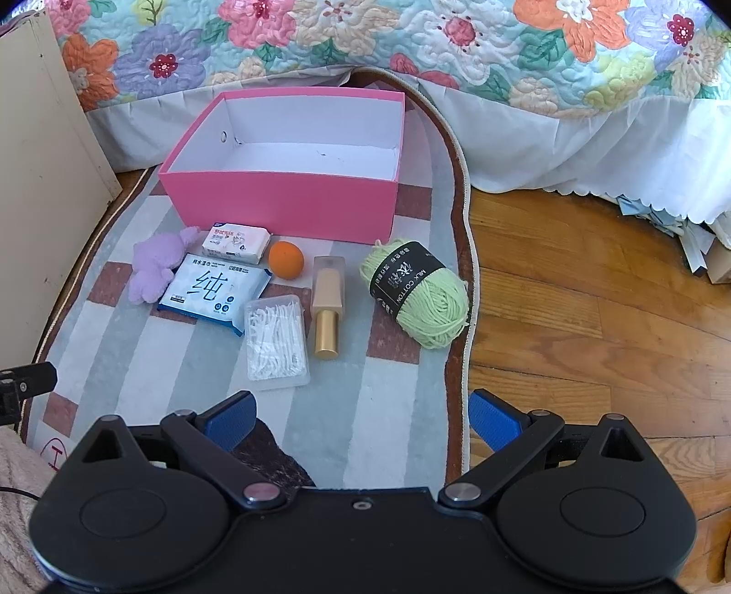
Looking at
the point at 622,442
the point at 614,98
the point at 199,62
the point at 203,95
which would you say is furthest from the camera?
the point at 203,95

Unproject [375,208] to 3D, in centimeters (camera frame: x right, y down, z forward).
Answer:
(1.2, -11.6, 36.4)

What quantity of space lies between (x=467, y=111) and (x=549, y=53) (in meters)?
0.156

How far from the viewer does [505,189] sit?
1.614 feet

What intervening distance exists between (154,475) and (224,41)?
61.5 cm

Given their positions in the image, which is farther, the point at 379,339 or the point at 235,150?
the point at 235,150

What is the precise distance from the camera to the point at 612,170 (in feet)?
1.471

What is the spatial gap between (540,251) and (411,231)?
200 millimetres

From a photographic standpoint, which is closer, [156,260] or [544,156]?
[156,260]

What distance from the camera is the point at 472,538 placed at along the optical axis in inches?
1.74

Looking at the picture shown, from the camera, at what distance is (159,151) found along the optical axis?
18.85 inches

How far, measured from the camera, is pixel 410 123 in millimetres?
460

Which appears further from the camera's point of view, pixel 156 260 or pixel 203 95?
pixel 203 95

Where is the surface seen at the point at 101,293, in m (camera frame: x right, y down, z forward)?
(-0.368, -0.027, 0.370)

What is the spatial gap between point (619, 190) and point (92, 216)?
934mm

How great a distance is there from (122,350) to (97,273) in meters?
0.154

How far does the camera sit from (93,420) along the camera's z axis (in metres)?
0.284

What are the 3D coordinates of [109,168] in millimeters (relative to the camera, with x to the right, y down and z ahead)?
(-445, -251, 428)

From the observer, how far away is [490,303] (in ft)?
1.325

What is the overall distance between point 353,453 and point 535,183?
1.611 ft

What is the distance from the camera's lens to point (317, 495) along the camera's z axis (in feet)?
0.185

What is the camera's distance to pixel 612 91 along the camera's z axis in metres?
0.276

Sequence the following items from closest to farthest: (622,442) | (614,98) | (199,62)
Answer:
(622,442) → (614,98) → (199,62)
